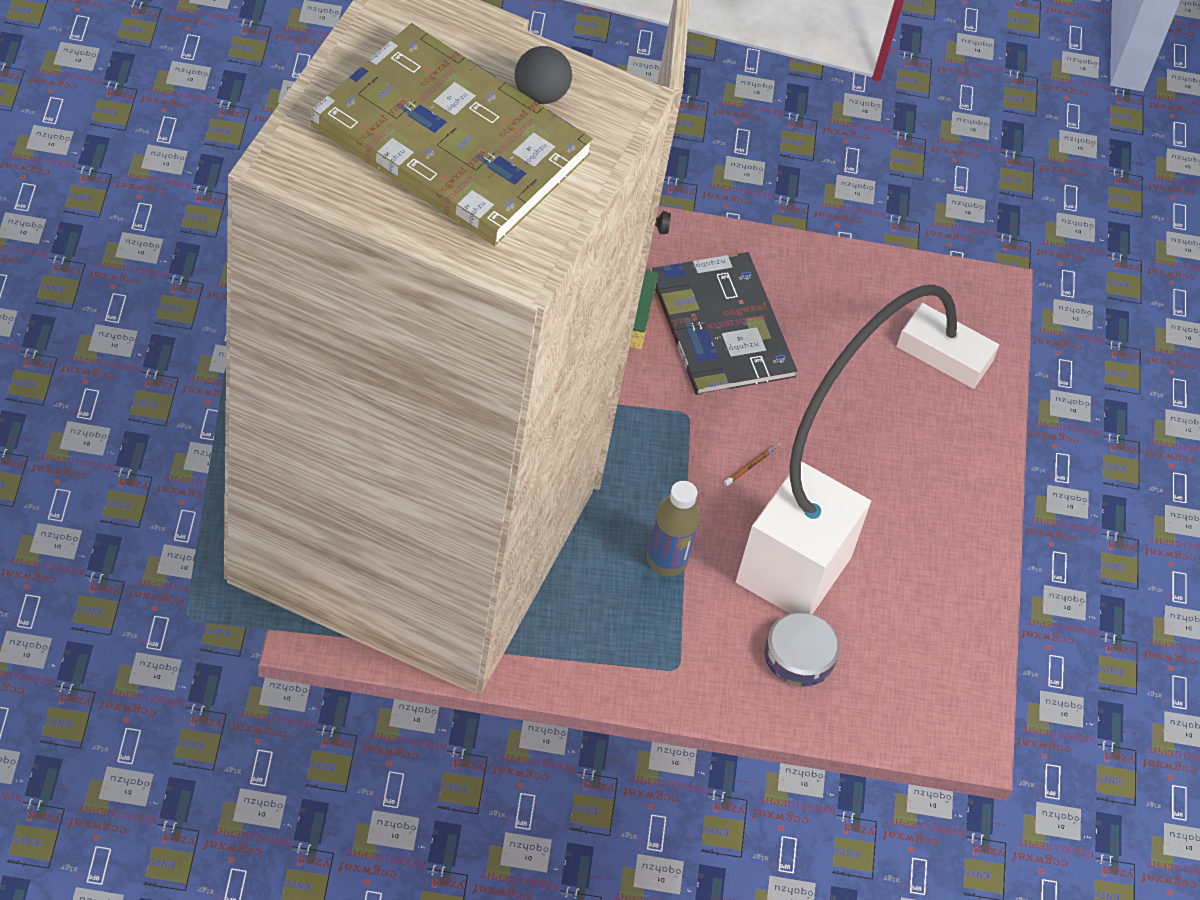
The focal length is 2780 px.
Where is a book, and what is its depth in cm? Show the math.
Pixel: (452, 133)
Endpoints: (357, 70), (547, 194)
Size in the image = sqrt((547 - 357)**2 + (194 - 70)**2) = 227 px
Physical size ~ 22.9 cm
Distance = focal length * physical size / size in the image = 2780 * 22.9 / 227 = 280.4 cm
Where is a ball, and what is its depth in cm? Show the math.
Pixel: (543, 74)
Endpoints: (520, 59), (567, 89)
Size in the image = sqrt((567 - 520)**2 + (89 - 59)**2) = 56 px
Physical size ~ 5.4 cm
Distance = focal length * physical size / size in the image = 2780 * 5.4 / 56 = 268.1 cm
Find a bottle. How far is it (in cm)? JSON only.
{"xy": [674, 530], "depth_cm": 322.4}
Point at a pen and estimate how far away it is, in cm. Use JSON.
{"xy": [751, 464], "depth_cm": 340.3}
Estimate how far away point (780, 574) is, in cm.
324.5
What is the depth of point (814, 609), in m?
3.29
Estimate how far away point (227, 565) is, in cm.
319.8
